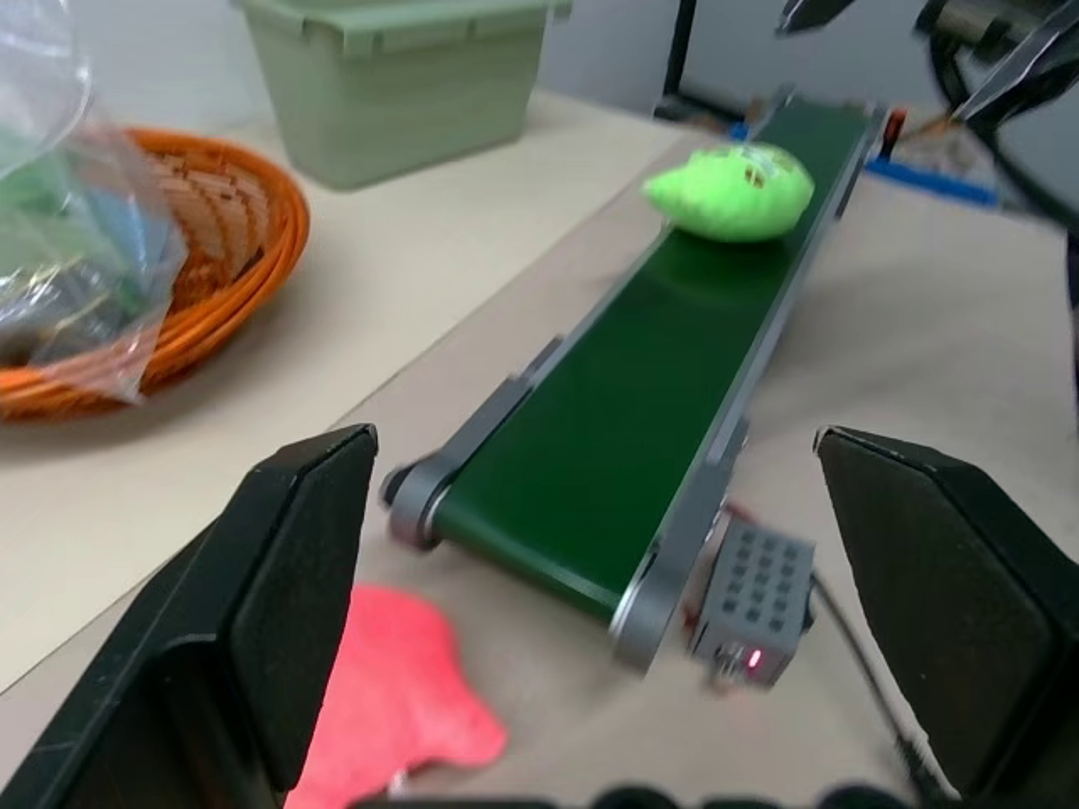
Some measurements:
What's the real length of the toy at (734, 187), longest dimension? around 0.106 m
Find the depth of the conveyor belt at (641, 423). around 0.290 m
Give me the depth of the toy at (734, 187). around 0.388 m
